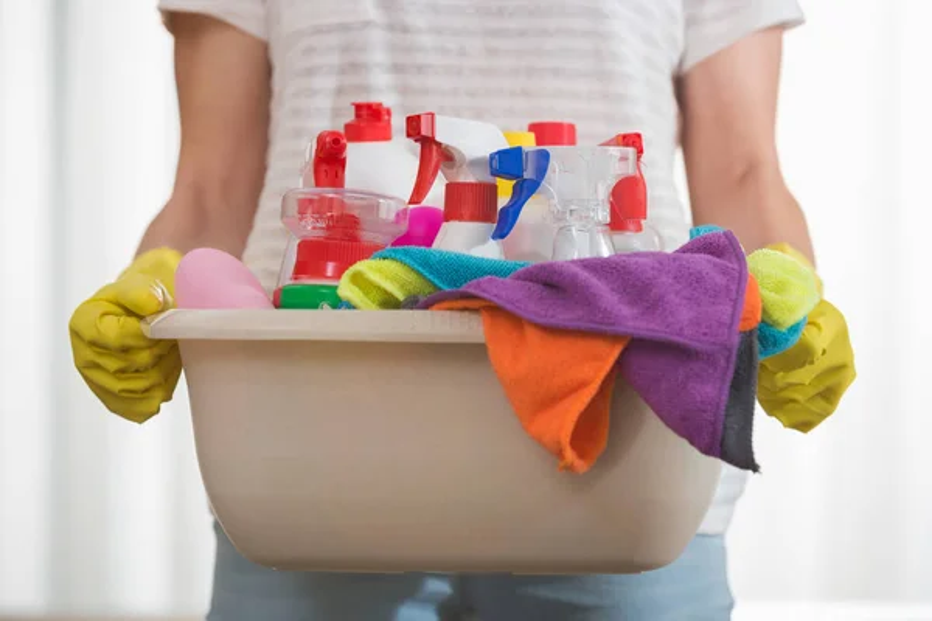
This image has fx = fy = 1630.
Can you estimate how long the beige plastic tub seen at [413, 451] is (cm)? Number only.
37.1
